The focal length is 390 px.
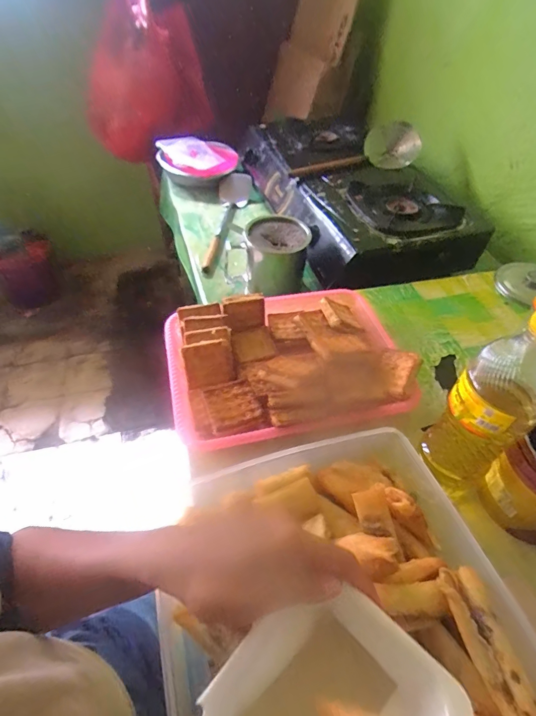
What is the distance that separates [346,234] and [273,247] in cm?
15.4

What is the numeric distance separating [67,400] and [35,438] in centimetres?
17.6

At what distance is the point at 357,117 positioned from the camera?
1447 millimetres

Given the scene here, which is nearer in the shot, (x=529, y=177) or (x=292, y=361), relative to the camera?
(x=292, y=361)

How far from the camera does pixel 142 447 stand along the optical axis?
1368 mm

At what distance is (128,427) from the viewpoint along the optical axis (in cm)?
137.7

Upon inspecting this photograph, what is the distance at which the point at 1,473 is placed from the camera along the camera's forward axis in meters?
1.279

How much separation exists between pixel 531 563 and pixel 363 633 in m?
0.268

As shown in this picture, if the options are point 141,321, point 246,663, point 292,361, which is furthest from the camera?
point 141,321

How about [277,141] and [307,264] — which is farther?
[277,141]

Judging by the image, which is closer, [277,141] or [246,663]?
[246,663]

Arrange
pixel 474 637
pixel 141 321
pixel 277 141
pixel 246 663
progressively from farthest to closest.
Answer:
pixel 141 321, pixel 277 141, pixel 474 637, pixel 246 663

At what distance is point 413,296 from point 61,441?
3.996 ft

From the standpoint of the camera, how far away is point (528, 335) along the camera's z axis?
29.9cm

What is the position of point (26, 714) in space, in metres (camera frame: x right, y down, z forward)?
(-0.139, 0.204, 0.222)

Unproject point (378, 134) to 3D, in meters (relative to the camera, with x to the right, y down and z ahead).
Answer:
(0.283, -0.573, 0.994)

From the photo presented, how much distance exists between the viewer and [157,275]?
1.898 metres

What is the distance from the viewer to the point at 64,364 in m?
1.565

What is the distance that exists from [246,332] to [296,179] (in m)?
0.512

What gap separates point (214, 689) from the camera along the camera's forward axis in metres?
0.226

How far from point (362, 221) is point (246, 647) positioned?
29.41 inches

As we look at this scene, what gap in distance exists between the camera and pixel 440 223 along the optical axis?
81.3 centimetres

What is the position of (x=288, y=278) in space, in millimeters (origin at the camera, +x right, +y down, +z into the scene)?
(44, -171, 831)
